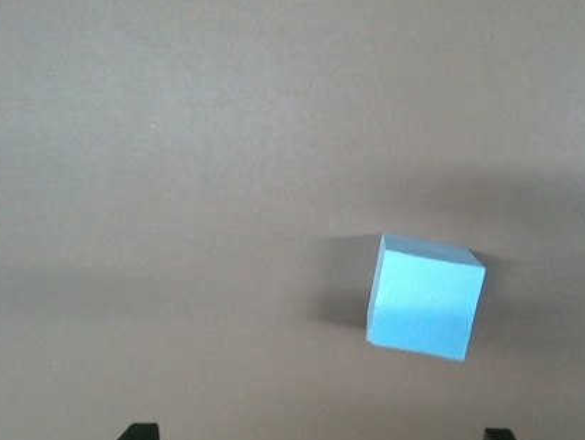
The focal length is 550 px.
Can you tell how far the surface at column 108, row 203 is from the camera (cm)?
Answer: 39.1 centimetres
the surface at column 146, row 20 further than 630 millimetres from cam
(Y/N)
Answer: N
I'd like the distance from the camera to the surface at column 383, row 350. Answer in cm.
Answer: 38.2 centimetres
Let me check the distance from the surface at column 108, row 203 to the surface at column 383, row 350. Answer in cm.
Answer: 21.6 centimetres
